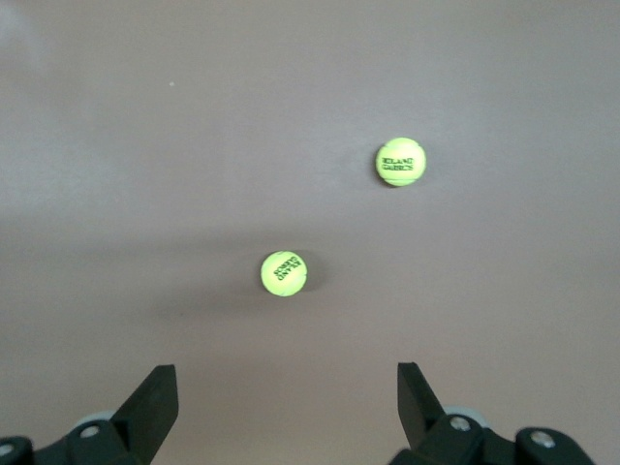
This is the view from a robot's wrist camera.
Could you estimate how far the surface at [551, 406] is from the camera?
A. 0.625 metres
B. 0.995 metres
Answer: A
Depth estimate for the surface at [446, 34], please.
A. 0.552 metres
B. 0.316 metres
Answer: A
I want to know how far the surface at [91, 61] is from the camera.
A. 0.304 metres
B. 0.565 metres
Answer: B
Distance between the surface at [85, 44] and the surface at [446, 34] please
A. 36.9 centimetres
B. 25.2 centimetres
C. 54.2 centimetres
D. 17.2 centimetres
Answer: C
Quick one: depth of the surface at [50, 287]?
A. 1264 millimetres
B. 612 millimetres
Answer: B
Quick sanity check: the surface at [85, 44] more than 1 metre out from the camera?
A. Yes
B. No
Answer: B
